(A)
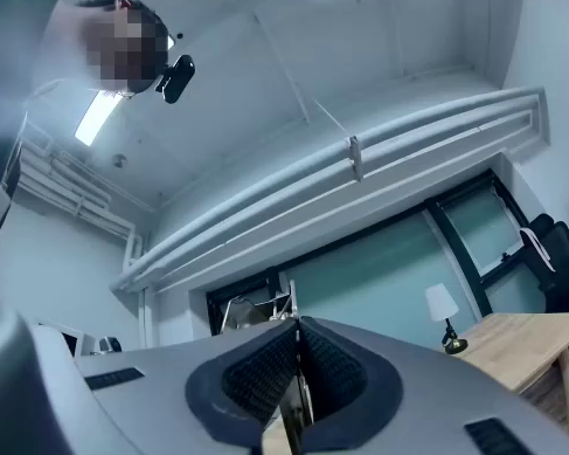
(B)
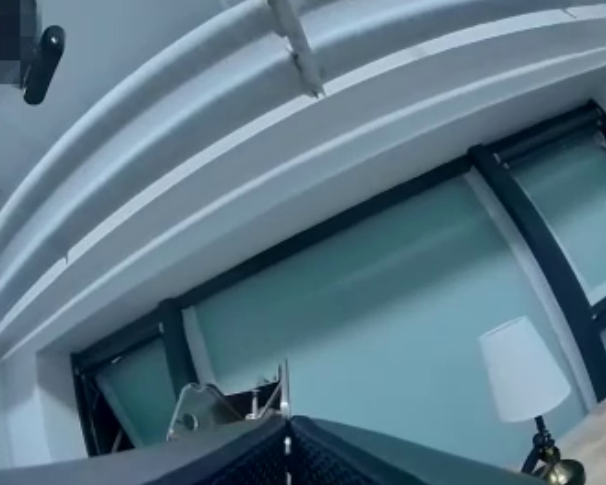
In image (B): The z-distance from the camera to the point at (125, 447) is 4 feet.
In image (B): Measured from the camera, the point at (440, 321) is 3 feet away.
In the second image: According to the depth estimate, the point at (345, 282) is 4 feet from the camera.
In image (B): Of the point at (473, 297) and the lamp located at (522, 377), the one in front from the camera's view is the lamp located at (522, 377).
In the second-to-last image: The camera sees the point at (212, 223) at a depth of 4 feet.
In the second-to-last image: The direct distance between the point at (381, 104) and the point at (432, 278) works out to 6 feet.
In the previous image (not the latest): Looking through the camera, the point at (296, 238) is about 5 feet away.
